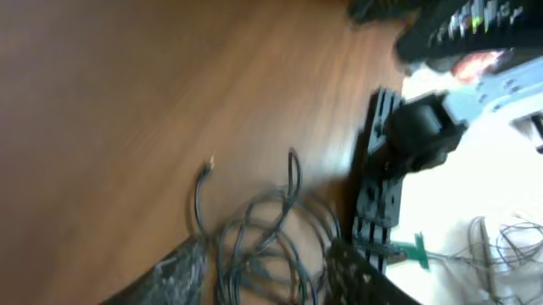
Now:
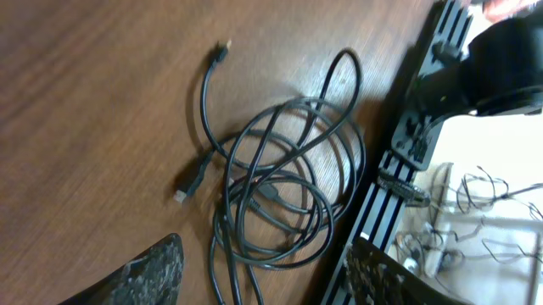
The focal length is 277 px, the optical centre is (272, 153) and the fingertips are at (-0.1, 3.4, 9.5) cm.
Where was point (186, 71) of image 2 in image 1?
[183, 187]
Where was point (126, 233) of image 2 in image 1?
out of view
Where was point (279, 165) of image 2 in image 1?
[263, 246]
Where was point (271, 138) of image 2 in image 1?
[255, 225]
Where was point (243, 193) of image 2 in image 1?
[234, 274]
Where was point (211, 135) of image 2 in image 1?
[205, 231]
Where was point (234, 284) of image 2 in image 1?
out of view
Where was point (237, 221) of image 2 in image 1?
[230, 297]
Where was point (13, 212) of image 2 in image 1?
out of view
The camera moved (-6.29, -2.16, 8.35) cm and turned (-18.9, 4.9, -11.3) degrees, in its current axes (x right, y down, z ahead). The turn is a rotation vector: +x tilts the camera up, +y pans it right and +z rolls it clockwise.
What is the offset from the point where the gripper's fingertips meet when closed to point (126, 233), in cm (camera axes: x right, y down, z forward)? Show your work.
Match in image 1: out of view, so can't triangulate
Estimated depth ≈ 24.7 cm
Right of the camera ≈ -13.1 cm
Down from the camera ≈ 7.3 cm
Offset = (right, down, depth) - fingertips = (-13.1, 7.3, 24.7) - (-0.1, 3.4, 9.5) = (-13.0, 3.9, 15.2) cm
Is that point where the fingertips would close? no
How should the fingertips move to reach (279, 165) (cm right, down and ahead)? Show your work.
Match in image 1: (263, 246)
Lens distortion: small
With the camera's turn undone = (263, 246) rotated by (18.9, -4.9, 11.3) degrees = (232, 147)
Disparity in x = 232 - 279 = -47 px
Pixels from centre = 232 - 272 = -40 px
Depth = (focal length · move right - pixels from centre · move ahead) / disparity = (277 · (-6.29) - (-40) · 8.35) / (-47) = (-1742.33 - (-334)) / (-47) = -1408.33 / (-47) = 30.0 cm
Right of the camera = (x - centre x) · depth / focal length = (279 - 272) · 30.0 / 277 = 0.8 cm
Down from the camera = (y - centre y) · depth / focal length = (165 - 153) · 30.0 / 277 = 1.3 cm
Offset = (right, down, depth) - fingertips = (0.8, 1.3, 30.0) - (-0.1, 3.4, 9.5) = (0.9, -2.1, 20.5) cm
Is that point where the fingertips would close? no
